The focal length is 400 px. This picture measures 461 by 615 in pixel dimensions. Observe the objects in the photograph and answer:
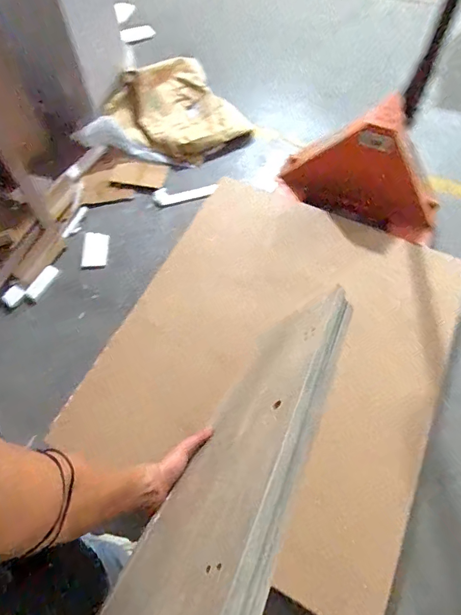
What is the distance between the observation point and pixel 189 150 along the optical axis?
190.9cm

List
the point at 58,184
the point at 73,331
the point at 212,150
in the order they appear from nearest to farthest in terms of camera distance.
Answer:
the point at 73,331, the point at 58,184, the point at 212,150

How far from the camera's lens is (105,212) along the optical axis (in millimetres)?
1784

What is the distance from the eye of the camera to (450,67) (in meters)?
1.95

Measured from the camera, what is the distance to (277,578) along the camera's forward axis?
128.4cm

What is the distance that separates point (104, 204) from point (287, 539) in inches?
58.52

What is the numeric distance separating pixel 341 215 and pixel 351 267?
0.21 metres

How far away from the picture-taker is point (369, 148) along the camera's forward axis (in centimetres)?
149.2

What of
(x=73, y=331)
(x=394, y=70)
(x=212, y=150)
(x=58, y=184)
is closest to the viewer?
(x=73, y=331)

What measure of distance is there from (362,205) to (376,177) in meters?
0.11

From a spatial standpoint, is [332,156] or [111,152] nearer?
[332,156]

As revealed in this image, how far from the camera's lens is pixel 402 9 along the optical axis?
2.05 m

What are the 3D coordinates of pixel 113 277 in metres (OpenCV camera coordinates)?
(-0.501, -0.129, 1.683)

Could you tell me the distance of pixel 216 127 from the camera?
190.5cm

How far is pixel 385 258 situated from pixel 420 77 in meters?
0.65

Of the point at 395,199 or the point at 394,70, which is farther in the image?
the point at 394,70

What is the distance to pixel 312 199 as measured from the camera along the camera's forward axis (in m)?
1.65

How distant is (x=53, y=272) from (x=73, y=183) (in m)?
0.44

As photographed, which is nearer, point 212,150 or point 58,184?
point 58,184

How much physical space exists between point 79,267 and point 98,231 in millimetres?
206

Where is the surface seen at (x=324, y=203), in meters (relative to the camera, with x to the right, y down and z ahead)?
(0.374, -0.424, 1.630)

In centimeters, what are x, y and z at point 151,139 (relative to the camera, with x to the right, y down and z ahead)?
(-39.0, -82.2, 189.7)

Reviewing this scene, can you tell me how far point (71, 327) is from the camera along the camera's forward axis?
4.785 feet
